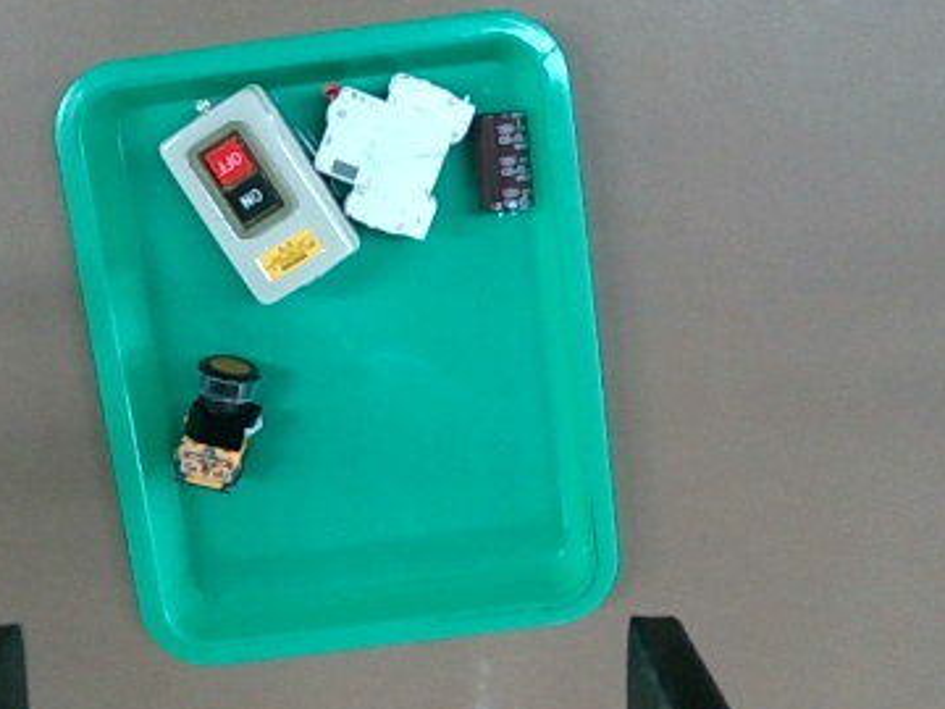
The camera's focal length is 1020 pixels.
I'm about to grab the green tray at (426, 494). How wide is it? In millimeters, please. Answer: roughly 262mm
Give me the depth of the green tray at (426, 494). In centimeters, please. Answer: roughly 57.6cm
